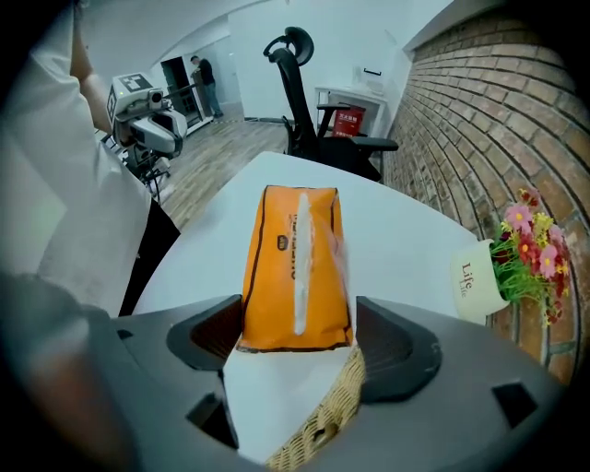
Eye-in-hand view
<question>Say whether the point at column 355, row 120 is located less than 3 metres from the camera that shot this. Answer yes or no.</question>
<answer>Yes</answer>
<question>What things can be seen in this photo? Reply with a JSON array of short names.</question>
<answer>["orange packet", "white table", "woven wicker item", "flowers in a cream pot", "black office chair", "brick wall", "white robotic device", "red item behind the chair", "person in a white top", "person in dark clothing in the background", "gripper jaws"]</answer>
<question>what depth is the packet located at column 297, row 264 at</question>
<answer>Approx. 0.10 metres</answer>
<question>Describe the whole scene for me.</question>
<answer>A wide-angle view shows an indoor room with a wooden floor, white walls and a brick wall on the right. A gripper's dark jaws are in front of an orange packet over a white table, with flowers in a pot to the right and a black office chair behind. Someone in a white top is close by on the left, and another person stands in the background.</answer>
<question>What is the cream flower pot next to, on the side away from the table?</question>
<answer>The brick wall</answer>
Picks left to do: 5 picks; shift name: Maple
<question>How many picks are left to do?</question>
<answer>There are 5 picks left to do.</answer>
